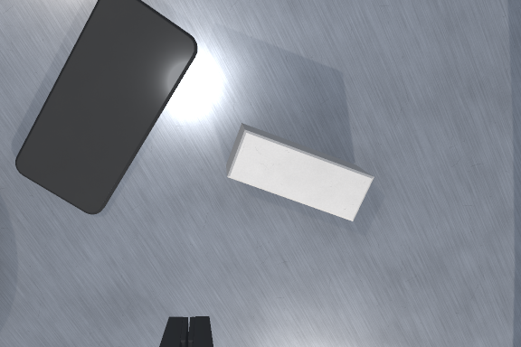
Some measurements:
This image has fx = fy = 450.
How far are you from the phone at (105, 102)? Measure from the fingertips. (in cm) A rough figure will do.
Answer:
~18 cm
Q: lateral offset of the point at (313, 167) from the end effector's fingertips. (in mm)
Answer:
71 mm to the right
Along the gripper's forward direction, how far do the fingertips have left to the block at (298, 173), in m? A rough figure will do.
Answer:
~0.12 m
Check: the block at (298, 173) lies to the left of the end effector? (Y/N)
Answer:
N
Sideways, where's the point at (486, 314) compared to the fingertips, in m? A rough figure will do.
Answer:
0.22 m to the right
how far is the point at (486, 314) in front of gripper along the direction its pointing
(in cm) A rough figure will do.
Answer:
~16 cm
